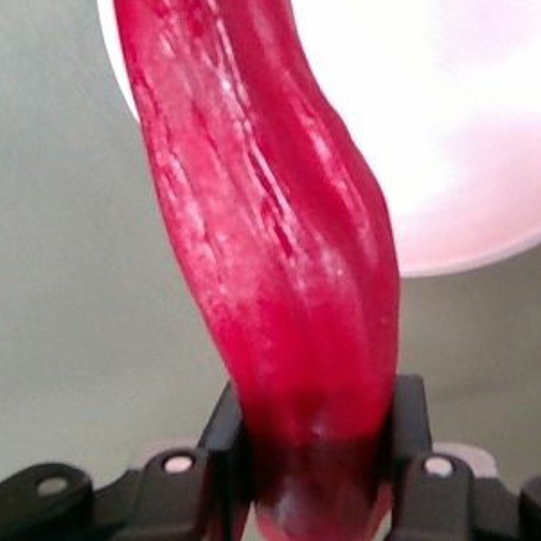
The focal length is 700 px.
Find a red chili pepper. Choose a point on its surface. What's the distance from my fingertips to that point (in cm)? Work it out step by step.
Where the fingertips would meet: at (324, 440), depth ≈ 16.4 cm
Red chili pepper: at (274, 205), depth ≈ 10.8 cm
Forward = object depth − fingertip depth = 10.8 − 16.4 = -5.6 cm
Right of the fingertips ≈ -0.4 cm
Down from the fingertips ≈ -5.8 cm
Total distance = √(forward² + right² + down²) = √((-5.6)² + (-0.4)² + (-5.8)²) = 8.1 cm
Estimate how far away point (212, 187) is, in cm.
10.9
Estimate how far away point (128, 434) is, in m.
0.293
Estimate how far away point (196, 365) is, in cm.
28.6
